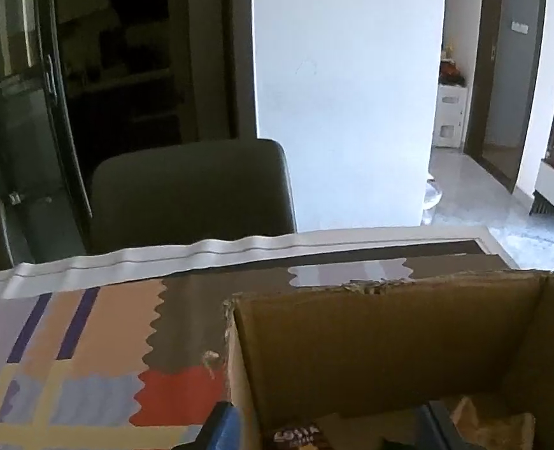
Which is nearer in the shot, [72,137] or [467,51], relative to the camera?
[72,137]

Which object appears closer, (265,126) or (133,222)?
(133,222)

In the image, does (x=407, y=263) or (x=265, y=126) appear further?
(x=265, y=126)

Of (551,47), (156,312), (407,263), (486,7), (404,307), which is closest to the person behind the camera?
(404,307)

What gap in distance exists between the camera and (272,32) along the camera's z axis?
3.658 feet

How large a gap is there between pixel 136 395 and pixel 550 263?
211.7 cm

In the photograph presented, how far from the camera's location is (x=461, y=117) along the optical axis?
314.7 centimetres

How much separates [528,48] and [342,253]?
122.32 inches

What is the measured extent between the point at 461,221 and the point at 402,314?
6.955 ft

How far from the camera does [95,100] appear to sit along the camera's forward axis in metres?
2.97

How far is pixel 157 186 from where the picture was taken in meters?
0.68

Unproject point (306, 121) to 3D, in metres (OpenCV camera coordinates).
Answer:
(0.089, -0.344, 1.261)

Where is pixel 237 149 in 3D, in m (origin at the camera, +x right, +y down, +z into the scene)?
(-0.071, -0.134, 0.680)

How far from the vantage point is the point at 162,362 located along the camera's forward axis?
38.2 centimetres

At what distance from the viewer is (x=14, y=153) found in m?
1.39

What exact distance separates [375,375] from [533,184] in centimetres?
252.7

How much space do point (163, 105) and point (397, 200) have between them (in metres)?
2.27

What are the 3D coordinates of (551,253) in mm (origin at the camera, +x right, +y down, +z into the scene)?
(1522, 88, 1804)

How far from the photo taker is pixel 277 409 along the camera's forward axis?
281 millimetres

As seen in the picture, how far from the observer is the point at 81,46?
2.91 metres

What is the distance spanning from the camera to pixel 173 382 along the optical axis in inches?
14.05

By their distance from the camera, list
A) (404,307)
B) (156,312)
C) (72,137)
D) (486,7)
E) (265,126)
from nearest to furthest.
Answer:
(404,307) < (156,312) < (265,126) < (72,137) < (486,7)

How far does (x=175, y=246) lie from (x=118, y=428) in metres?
0.31
